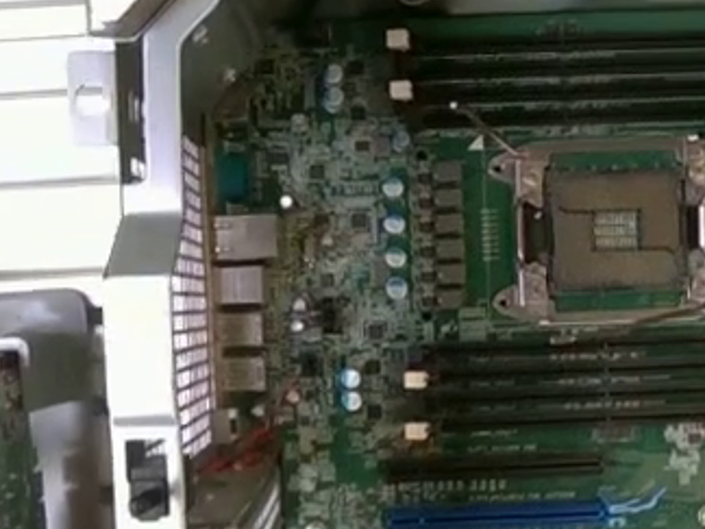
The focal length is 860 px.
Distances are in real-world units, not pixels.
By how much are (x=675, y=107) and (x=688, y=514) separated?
170 millimetres

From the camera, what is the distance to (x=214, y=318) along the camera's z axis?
328 mm

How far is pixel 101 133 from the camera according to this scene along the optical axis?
22.8 centimetres

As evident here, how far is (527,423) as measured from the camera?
13.73 inches

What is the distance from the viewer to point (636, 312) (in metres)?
0.35

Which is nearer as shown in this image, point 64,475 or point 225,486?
point 225,486

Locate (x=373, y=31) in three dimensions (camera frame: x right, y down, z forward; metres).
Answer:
(0.009, -0.095, 0.361)

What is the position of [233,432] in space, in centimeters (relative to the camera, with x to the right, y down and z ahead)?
(-4.6, 6.5, 33.1)

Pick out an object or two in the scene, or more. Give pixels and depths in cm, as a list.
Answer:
- square socket (616, 225): 35.4 cm
- main board (340, 517): 35.3 cm

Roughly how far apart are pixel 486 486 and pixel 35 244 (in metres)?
0.22

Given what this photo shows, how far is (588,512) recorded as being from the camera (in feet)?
1.12

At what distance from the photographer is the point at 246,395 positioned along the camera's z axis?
1.126 feet

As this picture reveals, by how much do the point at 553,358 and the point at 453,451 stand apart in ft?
0.19

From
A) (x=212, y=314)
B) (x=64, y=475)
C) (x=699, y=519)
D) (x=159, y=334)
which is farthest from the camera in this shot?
(x=64, y=475)

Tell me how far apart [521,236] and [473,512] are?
0.376ft

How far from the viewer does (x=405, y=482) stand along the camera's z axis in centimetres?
35.1

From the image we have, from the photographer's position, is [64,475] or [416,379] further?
[64,475]

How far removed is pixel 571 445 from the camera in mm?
350
